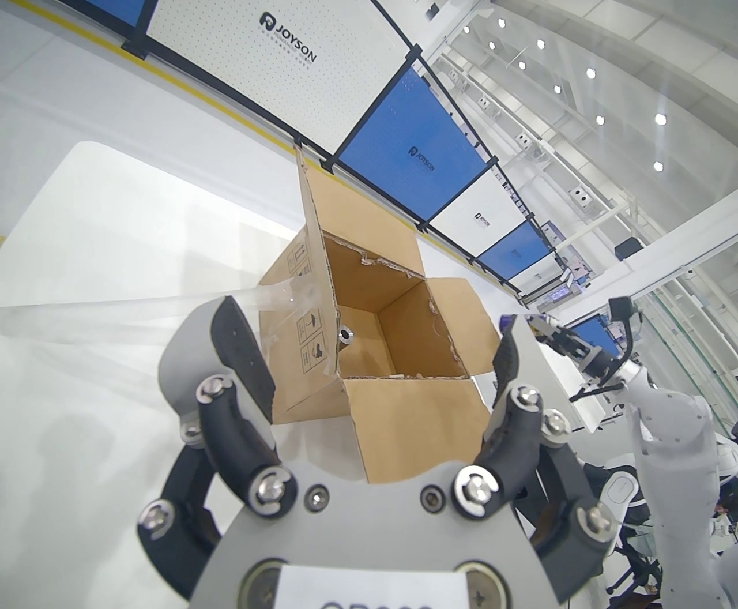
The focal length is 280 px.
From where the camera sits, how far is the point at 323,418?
0.429 meters

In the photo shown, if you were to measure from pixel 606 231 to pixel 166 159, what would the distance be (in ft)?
22.012

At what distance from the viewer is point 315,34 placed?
1.779m

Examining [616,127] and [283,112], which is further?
[616,127]

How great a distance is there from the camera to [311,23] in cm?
172.3

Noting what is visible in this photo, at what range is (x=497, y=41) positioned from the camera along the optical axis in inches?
206.72

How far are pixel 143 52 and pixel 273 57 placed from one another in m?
0.825

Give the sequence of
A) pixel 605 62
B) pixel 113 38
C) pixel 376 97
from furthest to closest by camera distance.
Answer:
1. pixel 605 62
2. pixel 376 97
3. pixel 113 38

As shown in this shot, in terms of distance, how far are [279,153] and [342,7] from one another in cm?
103.1

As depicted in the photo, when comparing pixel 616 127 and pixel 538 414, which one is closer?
pixel 538 414

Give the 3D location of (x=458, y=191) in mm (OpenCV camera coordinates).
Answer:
(1007, -1347, 3246)

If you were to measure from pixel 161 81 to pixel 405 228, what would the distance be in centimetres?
213.9

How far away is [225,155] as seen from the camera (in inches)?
65.28

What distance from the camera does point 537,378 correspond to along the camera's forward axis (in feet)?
0.298

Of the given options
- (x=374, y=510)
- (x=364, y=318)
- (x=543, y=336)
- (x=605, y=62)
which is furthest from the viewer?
(x=605, y=62)

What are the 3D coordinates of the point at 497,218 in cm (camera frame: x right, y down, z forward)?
(170.6, -119.6, 375.9)

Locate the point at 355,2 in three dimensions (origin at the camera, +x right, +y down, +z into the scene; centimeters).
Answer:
(-12.2, -200.2, 168.3)

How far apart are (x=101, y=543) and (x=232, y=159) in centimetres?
197.2

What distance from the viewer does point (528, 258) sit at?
4.609 meters

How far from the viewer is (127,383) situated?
0.288m

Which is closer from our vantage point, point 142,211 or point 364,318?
point 142,211

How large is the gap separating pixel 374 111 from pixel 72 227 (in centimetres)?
254.6

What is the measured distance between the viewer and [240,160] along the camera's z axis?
1.739 metres
